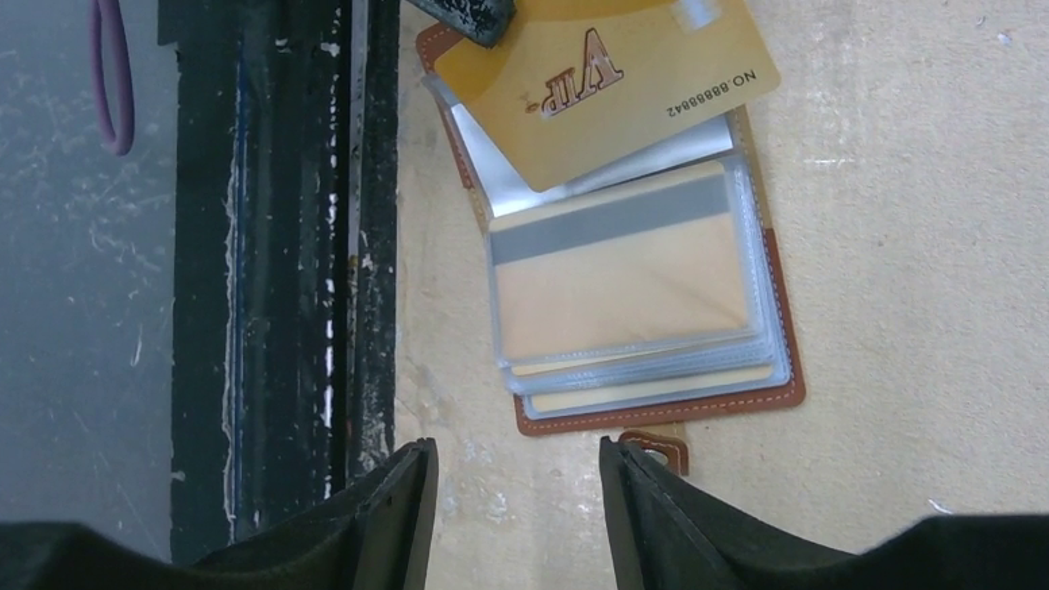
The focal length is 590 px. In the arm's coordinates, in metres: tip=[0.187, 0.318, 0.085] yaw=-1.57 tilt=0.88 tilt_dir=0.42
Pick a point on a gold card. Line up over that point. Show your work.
Gold card: at (610, 69)
Spot straight below the gripper: (609, 431)
Error right in the image ~ 0.019 m
Error up in the image ~ 0.106 m
Image right, in the arm's axes = (cos(yaw), sin(yaw)) = (cos(-1.57), sin(-1.57)) = (0.001, -1.000)
Image up, in the arm's axes = (-sin(yaw), cos(yaw)) = (1.000, 0.001)
Move = error right * image right + error up * image up = 0.019 * (0.001, -1.000) + 0.106 * (1.000, 0.001) = (0.106, -0.019) m
Target = tip + move = (0.187, 0.318) + (0.106, -0.019) = (0.293, 0.299) m
Length of the move = sqrt(0.106**2 + (-0.019)**2) = 0.108 m
Lined up before moving (within 0.02 m)? 0.108 >= 0.02, so no
